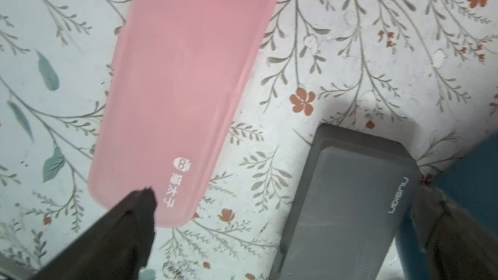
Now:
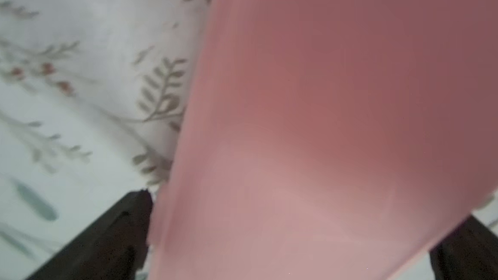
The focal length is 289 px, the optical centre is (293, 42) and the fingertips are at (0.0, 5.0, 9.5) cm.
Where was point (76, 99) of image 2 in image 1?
out of view
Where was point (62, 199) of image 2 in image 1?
[65, 68]
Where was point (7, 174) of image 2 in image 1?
[35, 48]
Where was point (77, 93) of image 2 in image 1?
out of view
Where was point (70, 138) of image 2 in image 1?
[81, 17]
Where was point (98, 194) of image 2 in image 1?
[88, 61]
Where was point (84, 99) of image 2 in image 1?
out of view
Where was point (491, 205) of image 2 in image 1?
[306, 53]
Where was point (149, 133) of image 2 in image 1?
[125, 10]
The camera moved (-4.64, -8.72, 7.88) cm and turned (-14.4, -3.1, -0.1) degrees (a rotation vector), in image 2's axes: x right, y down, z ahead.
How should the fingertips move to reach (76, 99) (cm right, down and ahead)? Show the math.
In image 1: out of view, so can't triangulate
Depth by eye ≈ 8.4 cm
Right of the camera = (x − centre x) × depth / focal length = (76 − 293) × 8.4 / 289 = -6.3 cm
Down from the camera = (y − centre y) × depth / focal length = (99 − 42) × 8.4 / 289 = 1.7 cm
Offset = (right, down, depth) − fingertips = (-6.3, 1.7, 8.4) − (0.0, 5.0, 9.5) = (-6.3, -3.3, -1.1) cm
Between the fingers? no
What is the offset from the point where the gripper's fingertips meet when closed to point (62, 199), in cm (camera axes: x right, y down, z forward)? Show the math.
In image 1: (65, 68)
Lens distortion: small
Corrected for the turn = (65, 68) rotated by (14.4, 3.1, 0.1) degrees = (87, -5)
Shift in y = -5 − 199 = -204 px
Pixels from centre = -5 − 42 = -47 px
Depth = (focal length × move down − pixels from centre × move ahead) / shift = (289 × (-8.72) − (-47) × 7.88) / (-204) = (-2520.08 − (-370.36)) / (-204) = -2149.72 / (-204) = 10.5 cm
Right of the camera ≈ -8.4 cm
Down from the camera ≈ 5.4 cm
Offset = (right, down, depth) − fingertips = (-8.4, 5.4, 10.5) − (0.0, 5.0, 9.5) = (-8.4, 0.4, 1.0) cm
Between the fingers? no
